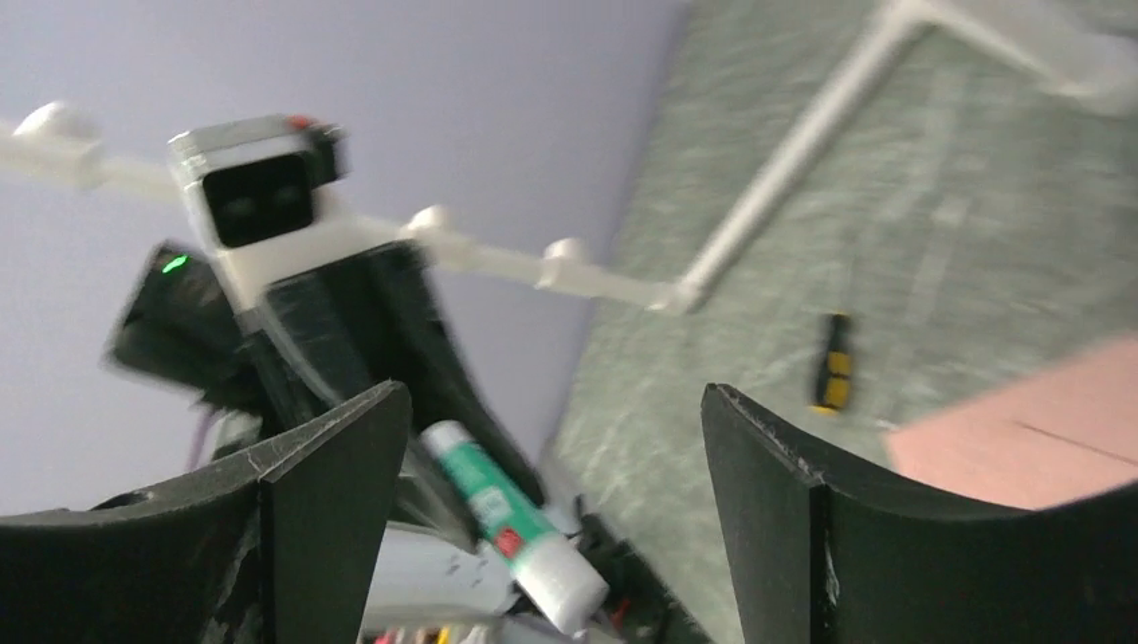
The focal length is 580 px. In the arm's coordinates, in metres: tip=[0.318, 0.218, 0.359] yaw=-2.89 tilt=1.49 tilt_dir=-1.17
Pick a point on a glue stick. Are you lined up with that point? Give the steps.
Glue stick: pixel (558, 580)
Spot straight below the gripper: right of the picture
Error right in the picture ≈ -0.045 m
Error up in the picture ≈ -0.039 m
Picture right, in the arm's axes = (cos(yaw), sin(yaw)) = (cos(-2.89), sin(-2.89)) = (-0.969, -0.249)
Picture up, in the arm's axes = (-sin(yaw), cos(yaw)) = (0.249, -0.969)
Move = error right × picture right + error up × picture up = -0.045 × (-0.969, -0.249) + (-0.039) × (0.249, -0.969) = (0.034, 0.049) m
Target = tip + move = (0.318, 0.218) + (0.034, 0.049) = (0.352, 0.267) m
Length of the move = √(0.034² + 0.049²) = 0.060 m
Lined up (within 0.02 m)? 0.060 ≥ 0.02, so no
